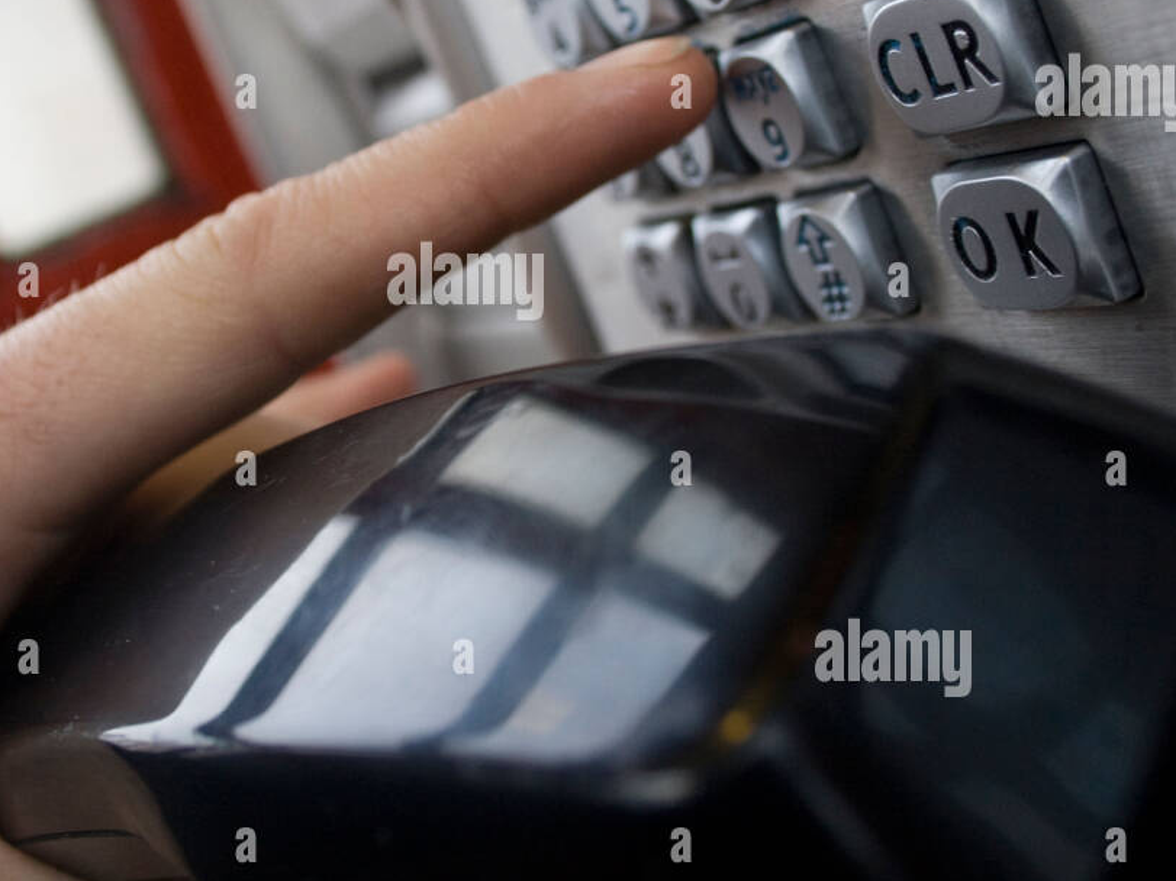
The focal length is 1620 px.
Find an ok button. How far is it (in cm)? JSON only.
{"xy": [1036, 231], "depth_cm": 15.0}
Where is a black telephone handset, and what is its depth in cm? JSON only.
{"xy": [664, 652], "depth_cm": 11.1}
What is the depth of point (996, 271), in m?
0.15
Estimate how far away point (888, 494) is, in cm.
11.7
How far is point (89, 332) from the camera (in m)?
0.18
